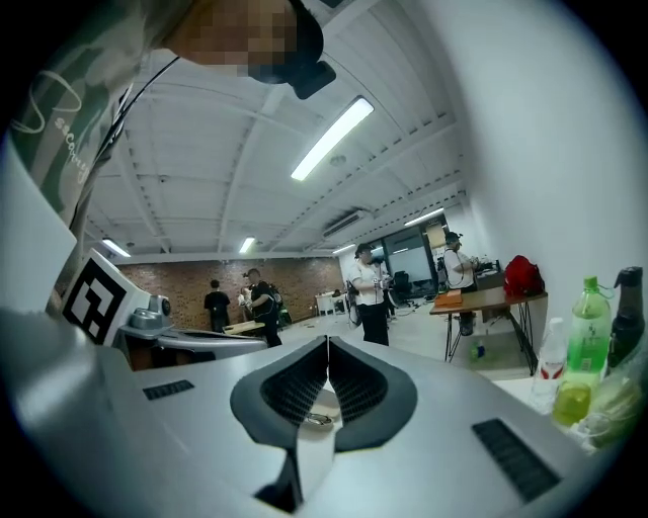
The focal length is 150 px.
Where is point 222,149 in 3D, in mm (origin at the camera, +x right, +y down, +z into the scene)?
(-1285, -1375, 1374)

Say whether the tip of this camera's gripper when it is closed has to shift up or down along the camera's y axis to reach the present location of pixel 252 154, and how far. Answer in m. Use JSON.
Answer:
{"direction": "up", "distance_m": 1.440}

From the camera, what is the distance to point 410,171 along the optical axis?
2.477 meters

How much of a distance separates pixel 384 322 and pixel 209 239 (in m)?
4.377

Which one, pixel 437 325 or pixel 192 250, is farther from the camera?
pixel 192 250

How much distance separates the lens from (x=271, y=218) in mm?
3310

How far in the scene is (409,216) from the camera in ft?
13.927

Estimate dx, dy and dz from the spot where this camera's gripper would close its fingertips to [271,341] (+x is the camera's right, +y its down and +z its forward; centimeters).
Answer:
(-92.6, 124.4, 216.7)

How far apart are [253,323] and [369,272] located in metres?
2.060

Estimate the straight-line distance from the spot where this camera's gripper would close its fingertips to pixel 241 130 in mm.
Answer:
2118

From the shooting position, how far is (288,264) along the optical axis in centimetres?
551.5

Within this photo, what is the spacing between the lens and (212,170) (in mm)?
1610

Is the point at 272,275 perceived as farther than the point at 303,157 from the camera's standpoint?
Yes

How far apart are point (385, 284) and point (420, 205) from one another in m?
3.409

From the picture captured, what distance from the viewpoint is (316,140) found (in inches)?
50.35

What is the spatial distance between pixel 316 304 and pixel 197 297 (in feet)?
12.921

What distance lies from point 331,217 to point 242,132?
2.844 meters

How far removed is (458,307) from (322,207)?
272.8 cm

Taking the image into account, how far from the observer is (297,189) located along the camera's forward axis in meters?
2.550

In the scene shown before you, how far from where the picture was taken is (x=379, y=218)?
395.4 cm

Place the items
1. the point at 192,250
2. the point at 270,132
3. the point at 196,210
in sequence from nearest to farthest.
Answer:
the point at 270,132, the point at 196,210, the point at 192,250

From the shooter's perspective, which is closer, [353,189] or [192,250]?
[353,189]

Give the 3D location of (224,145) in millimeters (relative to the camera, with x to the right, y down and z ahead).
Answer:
(-1234, -1393, 1334)

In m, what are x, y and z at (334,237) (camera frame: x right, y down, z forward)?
(0.193, -0.814, 4.826)

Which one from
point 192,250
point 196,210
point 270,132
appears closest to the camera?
point 270,132

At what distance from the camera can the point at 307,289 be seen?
5.574 m

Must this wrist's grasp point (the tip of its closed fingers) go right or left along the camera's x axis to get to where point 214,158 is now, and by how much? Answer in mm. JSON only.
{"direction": "left", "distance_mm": 1447}
